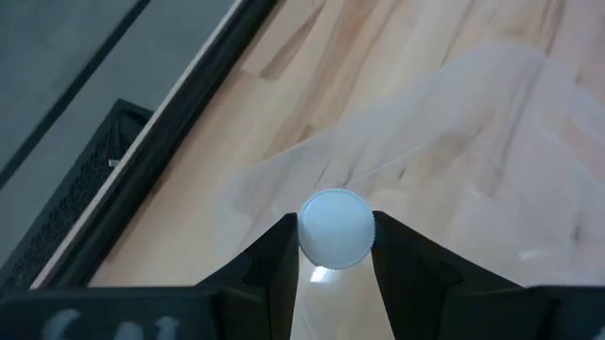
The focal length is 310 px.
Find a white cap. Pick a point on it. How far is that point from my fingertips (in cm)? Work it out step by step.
Where the fingertips would meet: at (333, 226), depth ≈ 11.0 cm
White cap: at (336, 227), depth ≈ 9.9 cm
Forward = object depth - fingertip depth = 9.9 - 11.0 = -1.1 cm
Right of the fingertips ≈ 0.0 cm
Down from the fingertips ≈ -0.2 cm
Total distance = √(forward² + right² + down²) = √((-1.1)² + 0.0² + (-0.2)²) = 1.1 cm
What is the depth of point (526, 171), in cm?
21.9
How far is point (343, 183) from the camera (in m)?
0.238
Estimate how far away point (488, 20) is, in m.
0.267
